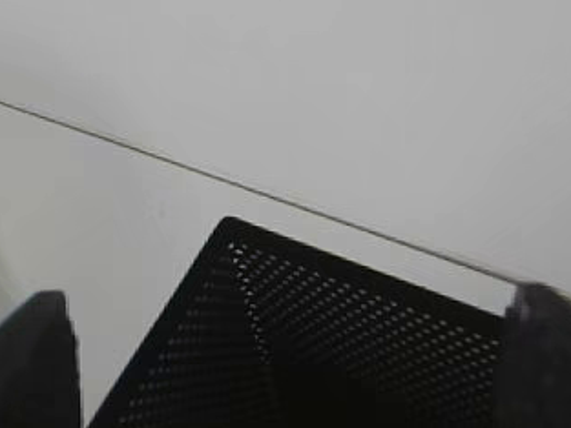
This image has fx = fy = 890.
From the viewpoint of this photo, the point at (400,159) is 31.3 cm away.
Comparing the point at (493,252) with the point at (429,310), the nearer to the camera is the point at (429,310).
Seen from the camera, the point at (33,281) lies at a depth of 30.4 cm.
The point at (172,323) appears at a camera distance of 16.8 cm.
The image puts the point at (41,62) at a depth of 36.4 cm.
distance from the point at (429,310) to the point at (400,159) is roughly 15.6 cm
